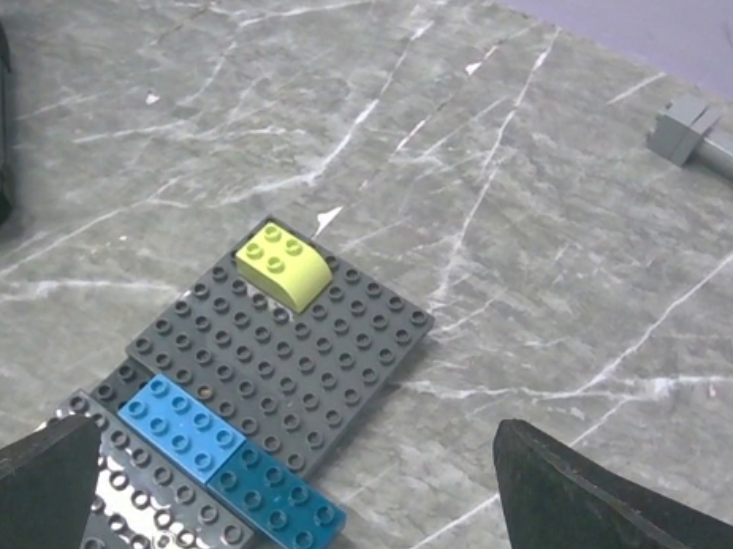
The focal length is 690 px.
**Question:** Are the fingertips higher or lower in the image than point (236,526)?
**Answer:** higher

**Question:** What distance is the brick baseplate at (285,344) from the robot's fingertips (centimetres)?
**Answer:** 24.3 cm

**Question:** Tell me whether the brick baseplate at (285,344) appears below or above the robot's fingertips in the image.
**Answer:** above

